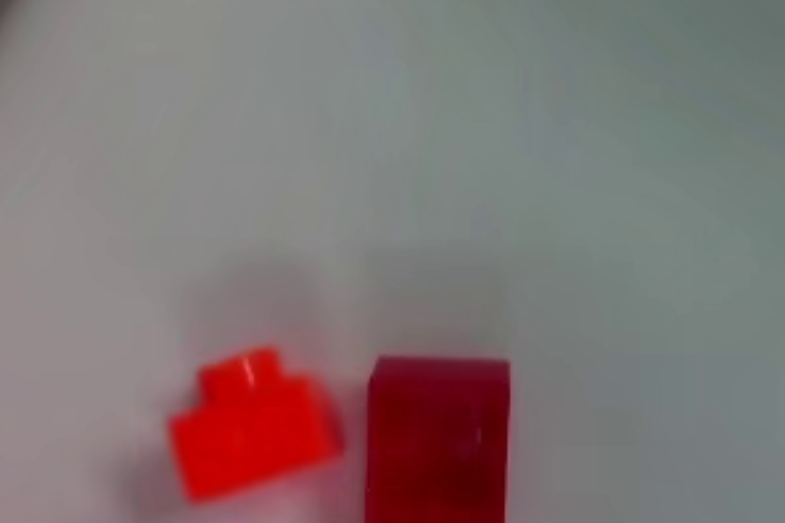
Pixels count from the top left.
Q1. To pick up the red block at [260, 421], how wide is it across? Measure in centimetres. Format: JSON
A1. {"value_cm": 1.7}

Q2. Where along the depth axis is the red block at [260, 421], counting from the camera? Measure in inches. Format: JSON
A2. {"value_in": 6.8}

